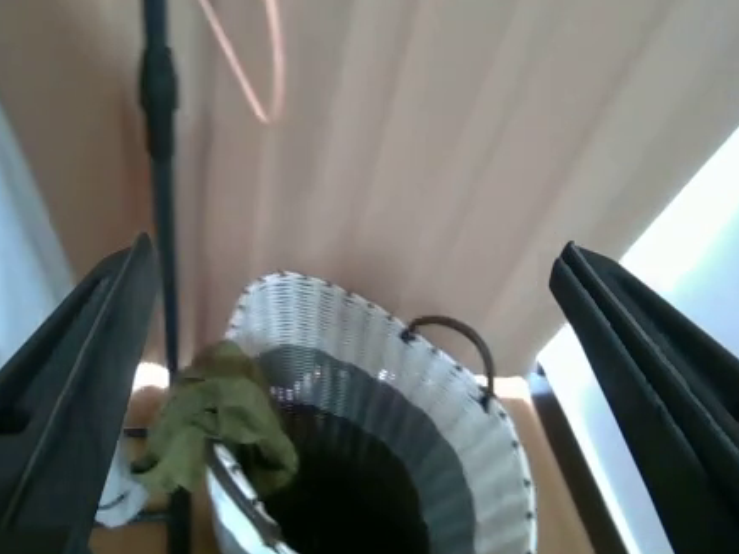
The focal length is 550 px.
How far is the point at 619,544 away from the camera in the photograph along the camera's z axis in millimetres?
1072

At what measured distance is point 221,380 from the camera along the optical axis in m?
0.594

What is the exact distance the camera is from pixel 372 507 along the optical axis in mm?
927

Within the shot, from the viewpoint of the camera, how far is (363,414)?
0.956m

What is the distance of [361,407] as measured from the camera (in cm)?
95.4

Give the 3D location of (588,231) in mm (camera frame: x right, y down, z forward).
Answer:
(338, -71, 891)

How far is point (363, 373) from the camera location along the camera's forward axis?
36.20 inches

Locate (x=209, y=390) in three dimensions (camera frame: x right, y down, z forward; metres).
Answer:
(-0.177, 0.125, 0.591)

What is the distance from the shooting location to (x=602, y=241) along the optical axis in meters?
0.919

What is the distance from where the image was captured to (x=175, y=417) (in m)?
0.594

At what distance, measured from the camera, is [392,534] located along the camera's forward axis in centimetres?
90.8
